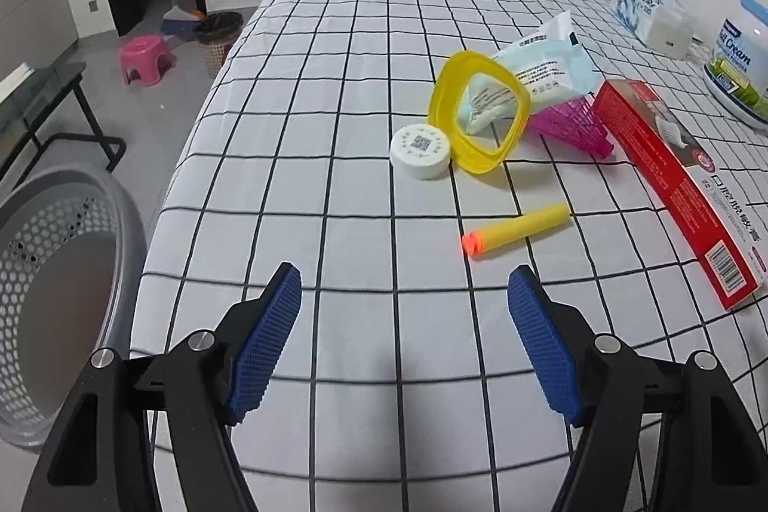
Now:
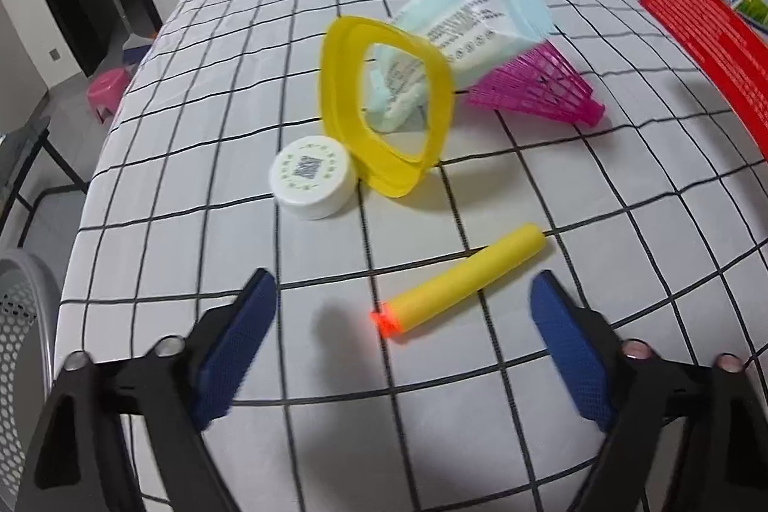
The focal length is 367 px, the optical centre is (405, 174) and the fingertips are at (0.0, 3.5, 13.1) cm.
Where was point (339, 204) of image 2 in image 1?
[438, 172]
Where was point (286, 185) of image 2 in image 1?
[405, 151]
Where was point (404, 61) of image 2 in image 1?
[493, 89]
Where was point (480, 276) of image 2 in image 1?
[528, 228]
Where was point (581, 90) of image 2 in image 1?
[599, 133]
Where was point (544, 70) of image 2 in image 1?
[579, 114]
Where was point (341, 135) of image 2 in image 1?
[441, 129]
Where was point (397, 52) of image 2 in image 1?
[492, 82]
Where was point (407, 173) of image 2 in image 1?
[484, 161]
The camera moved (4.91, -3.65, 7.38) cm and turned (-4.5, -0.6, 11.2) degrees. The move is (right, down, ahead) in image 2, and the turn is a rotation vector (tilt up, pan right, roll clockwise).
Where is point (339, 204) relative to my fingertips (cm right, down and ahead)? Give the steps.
Match in image 1: (438, 172)
Lens distortion: small
With the camera's turn undone = (438, 172) rotated by (4.5, 0.6, -11.2) degrees = (438, 136)
Parallax in x = 438 - 339 = 99 px
Pixels from centre = 438 - 405 = 33 px
Depth = (focal length × move right - pixels from centre × move ahead) / parallax = (367 × 4.91 - 33 × 7.38) / 99 = (1801.97 - 243.54) / 99 = 1558.43 / 99 = 15.7 cm
Right of the camera = (x - centre x) × depth / focal length = (339 - 405) × 15.7 / 367 = -2.8 cm
Down from the camera = (y - centre y) × depth / focal length = (204 - 174) × 15.7 / 367 = 1.3 cm
From the fingertips = (right, down, depth) - fingertips = (-2.8, 1.3, 15.7) - (0.0, 3.5, 13.1) = (-2.8, -2.2, 2.6) cm
Between the fingers? no
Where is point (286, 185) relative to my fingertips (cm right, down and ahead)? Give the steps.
Match in image 1: (405, 151)
Lens distortion: small
With the camera's turn undone = (405, 151) rotated by (4.5, 0.6, -11.2) degrees = (402, 122)
Parallax in x = 402 - 286 = 116 px
Pixels from centre = 402 - 405 = -3 px
Depth = (focal length × move right - pixels from centre × move ahead) / parallax = (367 × 4.91 - (-3) × 7.38) / 116 = (1801.97 - (-22.14)) / 116 = 1824.11 / 116 = 15.7 cm
Right of the camera ≈ -5.3 cm
Down from the camera ≈ 0.5 cm
From the fingertips = (right, down, depth) - fingertips = (-5.3, 0.5, 15.7) - (0.0, 3.5, 13.1) = (-5.3, -3.0, 2.6) cm
Between the fingers? no
